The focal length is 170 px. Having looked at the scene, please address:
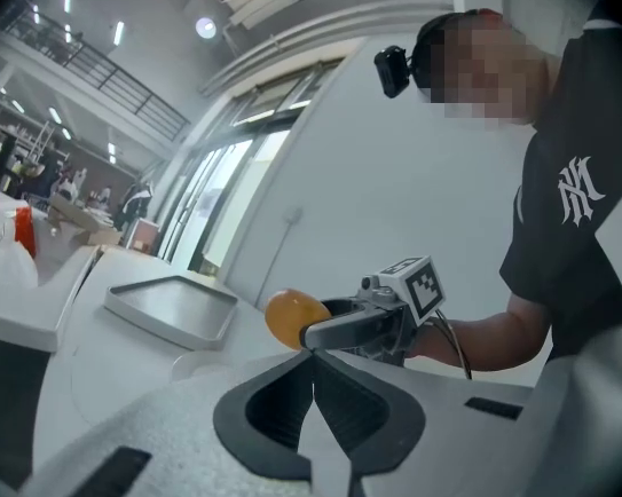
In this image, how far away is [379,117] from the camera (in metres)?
0.952

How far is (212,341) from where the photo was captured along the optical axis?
26.9 cm

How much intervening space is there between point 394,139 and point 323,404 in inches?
45.28

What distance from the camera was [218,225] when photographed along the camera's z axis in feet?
5.866

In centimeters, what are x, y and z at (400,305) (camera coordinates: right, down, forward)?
(9.9, 6.1, 17.2)

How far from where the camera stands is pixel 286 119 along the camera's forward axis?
1.821 m

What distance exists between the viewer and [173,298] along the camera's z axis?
0.394m

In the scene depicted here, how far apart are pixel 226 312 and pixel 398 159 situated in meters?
1.026

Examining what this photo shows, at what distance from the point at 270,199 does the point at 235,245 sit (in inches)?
14.40

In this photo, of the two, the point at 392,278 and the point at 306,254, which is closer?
the point at 392,278

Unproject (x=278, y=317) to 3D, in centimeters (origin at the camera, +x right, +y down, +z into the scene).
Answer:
(-3.5, 7.7, 18.0)

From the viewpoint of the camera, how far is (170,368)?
186 mm

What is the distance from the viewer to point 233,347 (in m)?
0.331

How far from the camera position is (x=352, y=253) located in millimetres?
741

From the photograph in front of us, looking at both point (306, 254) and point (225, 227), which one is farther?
point (225, 227)

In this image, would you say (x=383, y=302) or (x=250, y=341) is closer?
(x=383, y=302)

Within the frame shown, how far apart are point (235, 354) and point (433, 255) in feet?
2.409
